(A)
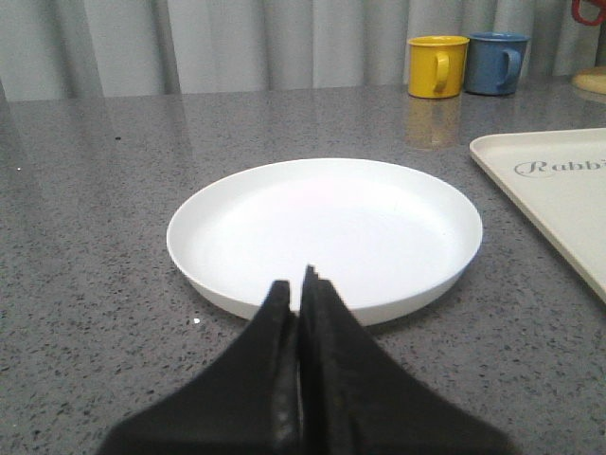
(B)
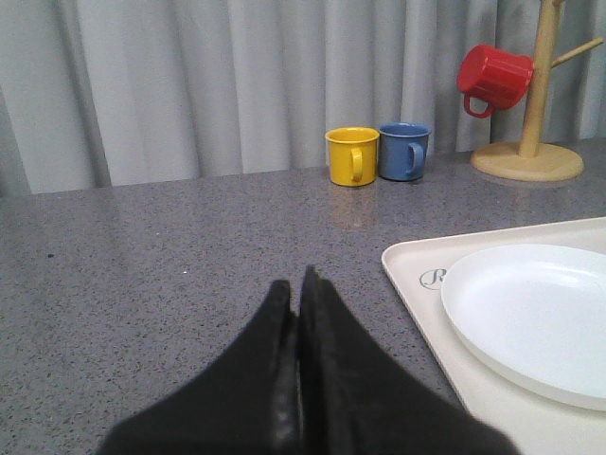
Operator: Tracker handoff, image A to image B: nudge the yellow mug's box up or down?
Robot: down
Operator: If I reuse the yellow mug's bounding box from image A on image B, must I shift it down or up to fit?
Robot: down
